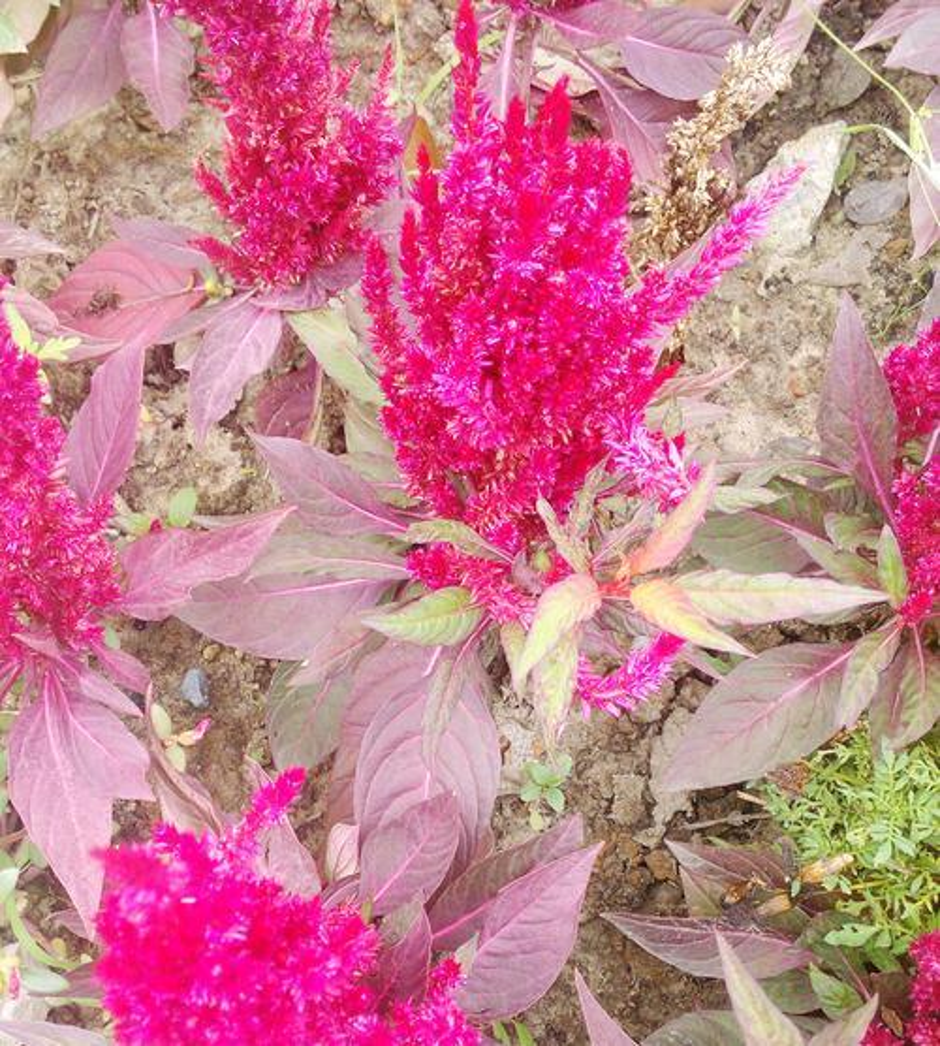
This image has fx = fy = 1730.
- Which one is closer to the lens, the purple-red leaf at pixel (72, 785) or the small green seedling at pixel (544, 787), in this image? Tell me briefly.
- The purple-red leaf, I think.
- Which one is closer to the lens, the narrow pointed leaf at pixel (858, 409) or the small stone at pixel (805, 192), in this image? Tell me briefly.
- The narrow pointed leaf, I think.
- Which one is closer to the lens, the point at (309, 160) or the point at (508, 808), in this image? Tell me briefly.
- The point at (309, 160), I think.
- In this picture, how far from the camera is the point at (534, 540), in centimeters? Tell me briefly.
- It's about 73.3 cm away.
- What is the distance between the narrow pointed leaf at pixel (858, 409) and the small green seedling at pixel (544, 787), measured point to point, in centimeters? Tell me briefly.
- Around 27.8 cm.
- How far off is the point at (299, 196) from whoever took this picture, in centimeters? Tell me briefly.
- It's 79.0 cm away.
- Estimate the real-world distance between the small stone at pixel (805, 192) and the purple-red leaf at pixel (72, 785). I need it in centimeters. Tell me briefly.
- That's roughly 53.0 cm.
